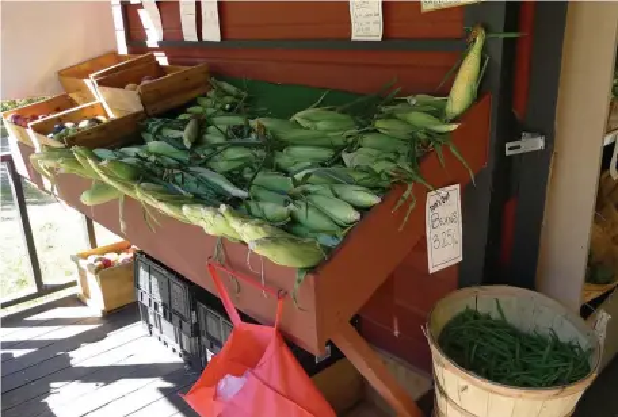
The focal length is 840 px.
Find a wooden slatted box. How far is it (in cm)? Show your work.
Pixel: (152, 91)
Edges: (98, 94), (208, 80)
Apparent size = sqrt((208 - 98)^2 + (94 - 80)^2) = 111 px
Actual size: about 42.1 cm
Distance = focal length * actual size / apparent size = 840 * 42.1 / 111 = 318.6 cm
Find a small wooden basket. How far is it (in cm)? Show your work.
Pixel: (91, 134)
Edges: (29, 132), (144, 118)
Apparent size = sqrt((144 - 29)^2 + (132 - 118)^2) = 116 px
Actual size: about 40.6 cm
Distance = focal length * actual size / apparent size = 840 * 40.6 / 116 = 294.0 cm
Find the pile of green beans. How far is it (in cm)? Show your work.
Pixel: (511, 352)
Edges: (441, 333), (588, 371)
Apparent size = sqrt((588 - 441)^2 + (371 - 333)^2) = 152 px
Actual size: about 43.5 cm
Distance = focal length * actual size / apparent size = 840 * 43.5 / 152 = 240.4 cm
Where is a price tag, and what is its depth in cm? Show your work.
Pixel: (443, 228)
Edges: (442, 268), (445, 187)
Apparent size = sqrt((445 - 442)^2 + (268 - 187)^2) = 81 px
Actual size: about 22.5 cm
Distance = focal length * actual size / apparent size = 840 * 22.5 / 81 = 233.3 cm
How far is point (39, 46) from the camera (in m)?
3.730
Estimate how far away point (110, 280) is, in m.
4.104
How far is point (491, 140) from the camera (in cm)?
243.9
